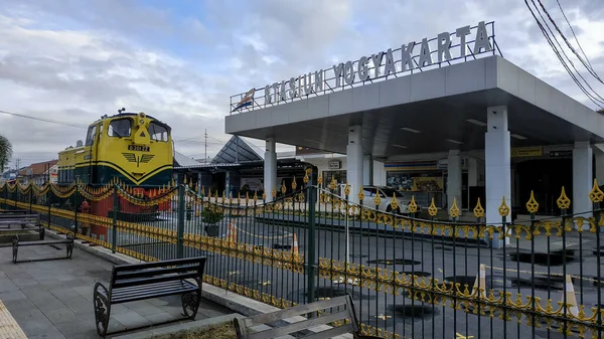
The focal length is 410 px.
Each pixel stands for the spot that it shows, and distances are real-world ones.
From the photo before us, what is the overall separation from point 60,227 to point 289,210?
33.2ft

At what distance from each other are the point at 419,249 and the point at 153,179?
863cm

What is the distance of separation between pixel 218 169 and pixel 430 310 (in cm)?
3835

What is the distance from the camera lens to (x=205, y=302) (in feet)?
20.2

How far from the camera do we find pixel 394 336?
4.05 meters

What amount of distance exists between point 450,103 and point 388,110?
6.71 feet

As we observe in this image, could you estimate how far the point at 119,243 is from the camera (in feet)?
30.6

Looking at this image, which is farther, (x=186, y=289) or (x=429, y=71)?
(x=429, y=71)

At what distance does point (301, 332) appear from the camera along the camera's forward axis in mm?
4867

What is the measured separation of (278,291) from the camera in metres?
6.88

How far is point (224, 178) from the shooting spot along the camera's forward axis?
47688 millimetres

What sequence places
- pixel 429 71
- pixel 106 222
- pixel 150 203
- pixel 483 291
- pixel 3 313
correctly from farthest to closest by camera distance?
pixel 429 71 → pixel 106 222 → pixel 150 203 → pixel 3 313 → pixel 483 291

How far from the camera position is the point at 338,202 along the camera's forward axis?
4801mm

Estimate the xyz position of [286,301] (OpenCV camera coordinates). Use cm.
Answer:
(-21, 173, 541)

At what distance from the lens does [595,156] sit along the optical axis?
21453 millimetres

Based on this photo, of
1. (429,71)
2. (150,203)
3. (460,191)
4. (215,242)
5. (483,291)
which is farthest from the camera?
(460,191)

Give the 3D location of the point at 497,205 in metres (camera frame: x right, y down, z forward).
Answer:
(5.83, 1.08, 12.25)

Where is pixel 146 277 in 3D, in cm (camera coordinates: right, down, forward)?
(-185, 128, 489)

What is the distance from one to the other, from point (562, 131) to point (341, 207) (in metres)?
15.4

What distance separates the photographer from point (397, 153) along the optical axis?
2880cm

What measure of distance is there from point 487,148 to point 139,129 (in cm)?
1093

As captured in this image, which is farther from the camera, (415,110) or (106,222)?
(415,110)

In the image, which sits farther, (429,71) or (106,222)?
(429,71)
